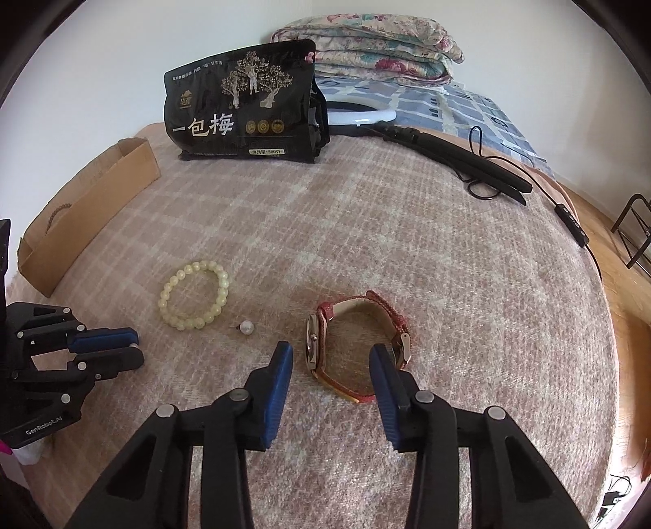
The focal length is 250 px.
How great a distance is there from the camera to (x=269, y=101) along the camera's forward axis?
219mm

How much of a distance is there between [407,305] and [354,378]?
2.29 inches

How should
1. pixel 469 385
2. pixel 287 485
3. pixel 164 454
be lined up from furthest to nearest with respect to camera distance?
pixel 469 385 → pixel 287 485 → pixel 164 454

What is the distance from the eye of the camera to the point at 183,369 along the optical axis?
13.2cm

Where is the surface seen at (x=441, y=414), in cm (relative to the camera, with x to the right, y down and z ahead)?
(3.5, 4.1, 6.4)

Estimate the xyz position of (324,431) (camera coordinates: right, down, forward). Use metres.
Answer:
(-0.002, 0.077, 0.114)

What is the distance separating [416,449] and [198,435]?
0.069 metres

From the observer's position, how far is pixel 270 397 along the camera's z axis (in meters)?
0.076

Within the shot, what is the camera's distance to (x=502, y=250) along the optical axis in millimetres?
183

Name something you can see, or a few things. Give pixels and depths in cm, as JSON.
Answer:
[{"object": "red-strapped watch", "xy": [358, 345], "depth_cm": 14.2}]

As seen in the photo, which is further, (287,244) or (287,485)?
(287,244)

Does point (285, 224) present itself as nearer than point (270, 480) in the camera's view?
No

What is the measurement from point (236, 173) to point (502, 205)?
0.311 meters

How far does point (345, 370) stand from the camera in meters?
0.133

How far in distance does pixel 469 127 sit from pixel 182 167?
579 mm

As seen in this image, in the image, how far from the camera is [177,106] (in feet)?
0.779

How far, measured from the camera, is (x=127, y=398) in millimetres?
116

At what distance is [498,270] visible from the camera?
0.170 m
